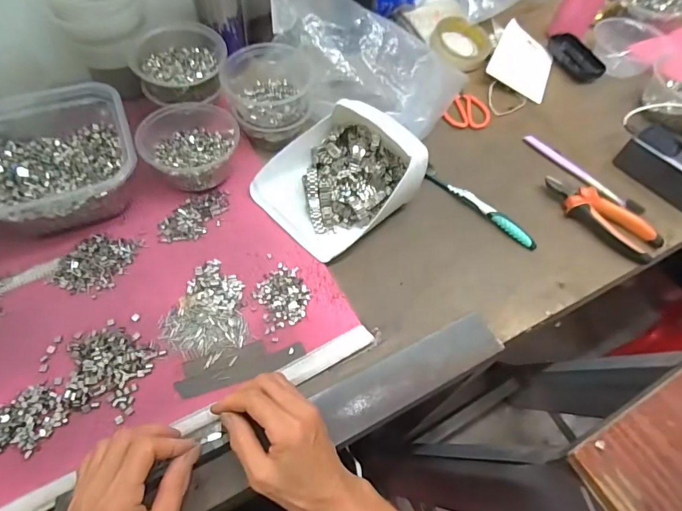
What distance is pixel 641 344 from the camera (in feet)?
3.596

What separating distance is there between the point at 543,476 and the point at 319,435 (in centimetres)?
32.0

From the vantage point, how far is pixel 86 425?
369mm

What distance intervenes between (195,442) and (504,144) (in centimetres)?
54.3

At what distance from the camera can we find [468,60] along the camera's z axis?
26.80 inches

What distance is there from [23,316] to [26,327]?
0.013 metres

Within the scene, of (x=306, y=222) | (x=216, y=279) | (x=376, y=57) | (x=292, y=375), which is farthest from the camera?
(x=376, y=57)

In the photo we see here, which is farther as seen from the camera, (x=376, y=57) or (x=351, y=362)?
(x=376, y=57)

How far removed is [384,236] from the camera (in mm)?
514

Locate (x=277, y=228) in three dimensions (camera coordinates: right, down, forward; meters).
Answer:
(-0.075, -0.032, 0.499)

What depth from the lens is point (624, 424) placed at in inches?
17.66

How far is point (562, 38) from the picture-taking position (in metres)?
0.750

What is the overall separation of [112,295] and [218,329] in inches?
4.73

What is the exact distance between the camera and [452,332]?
0.452 meters

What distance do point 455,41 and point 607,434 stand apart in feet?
2.048

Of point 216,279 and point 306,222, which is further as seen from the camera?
point 306,222

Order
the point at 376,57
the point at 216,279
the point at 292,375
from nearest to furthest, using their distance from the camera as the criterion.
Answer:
the point at 292,375, the point at 216,279, the point at 376,57

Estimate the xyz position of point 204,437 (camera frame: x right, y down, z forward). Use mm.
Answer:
(-116, 154, 356)

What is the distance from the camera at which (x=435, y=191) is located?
1.802ft

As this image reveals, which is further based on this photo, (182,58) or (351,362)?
(182,58)

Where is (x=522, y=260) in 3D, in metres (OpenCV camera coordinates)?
(0.218, 0.006, 0.514)

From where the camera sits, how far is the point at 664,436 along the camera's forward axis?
1.457ft

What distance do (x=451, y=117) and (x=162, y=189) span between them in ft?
1.386
